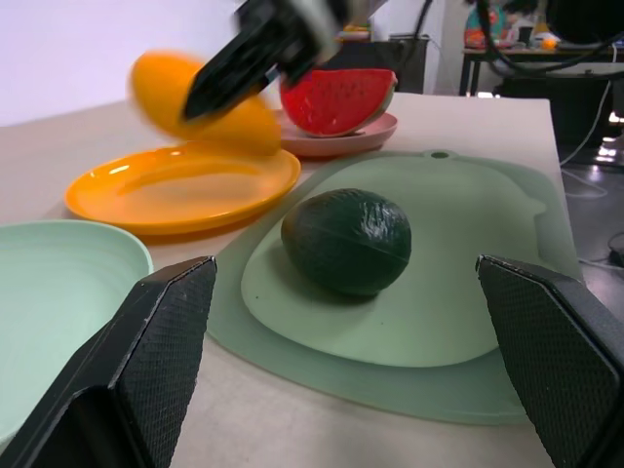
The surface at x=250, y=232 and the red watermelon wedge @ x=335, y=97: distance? 27.8 cm
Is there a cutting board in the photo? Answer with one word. Yes
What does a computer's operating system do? It manages the computer's hardware and lets other programs run on it.
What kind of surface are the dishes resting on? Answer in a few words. A pale tabletop
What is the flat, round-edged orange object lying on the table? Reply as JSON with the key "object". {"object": "plate"}
